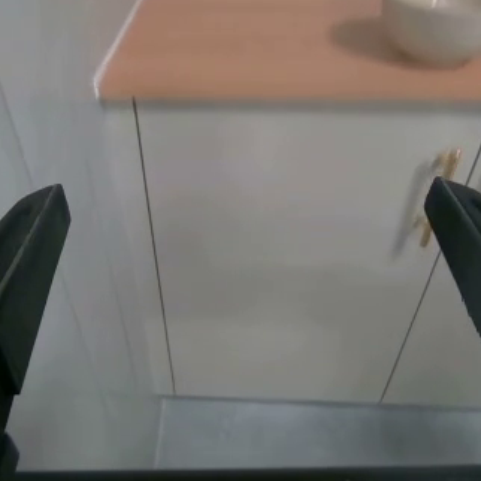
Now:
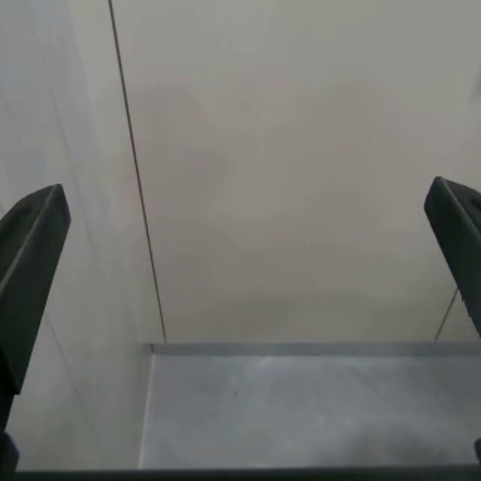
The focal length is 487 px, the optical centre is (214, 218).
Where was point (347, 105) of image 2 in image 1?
[302, 264]
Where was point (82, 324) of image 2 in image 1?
[123, 408]
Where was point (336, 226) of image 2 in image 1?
[300, 330]
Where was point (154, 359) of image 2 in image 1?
[165, 403]
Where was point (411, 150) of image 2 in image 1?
[349, 289]
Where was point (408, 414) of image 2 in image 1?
[362, 457]
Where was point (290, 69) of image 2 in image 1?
[263, 246]
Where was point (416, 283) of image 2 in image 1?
[363, 365]
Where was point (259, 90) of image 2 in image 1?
[242, 256]
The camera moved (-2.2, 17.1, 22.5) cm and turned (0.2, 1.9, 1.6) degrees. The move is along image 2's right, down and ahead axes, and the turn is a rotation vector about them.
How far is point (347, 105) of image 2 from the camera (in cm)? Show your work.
Match in image 1: (302, 264)
Lens distortion: small
Corrected for the turn = (302, 264) rotated by (-0.2, -1.9, -1.6) degrees = (287, 263)
Shift in y = 263 - 105 = 158 px
Pixels from centre = 263 - 218 = 45 px
Depth = (focal length * move down - pixels from centre * move ahead) / shift = (487 * 17.1 - 45 * 22.5) / 158 = (8327.7 - 1012.5) / 158 = 7315.2 / 158 = 46.3 cm
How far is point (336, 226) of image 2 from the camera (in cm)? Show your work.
Match in image 1: (300, 330)
Lens distortion: small
Corrected for the turn = (300, 330) rotated by (-0.2, -1.9, -1.6) degrees = (287, 329)
Shift in y = 329 - 226 = 103 px
Pixels from centre = 329 - 218 = 111 px
Depth = (focal length * move down - pixels from centre * move ahead) / shift = (487 * 17.1 - 111 * 22.5) / 103 = (8327.7 - 2497.5) / 103 = 5830.2 / 103 = 56.6 cm
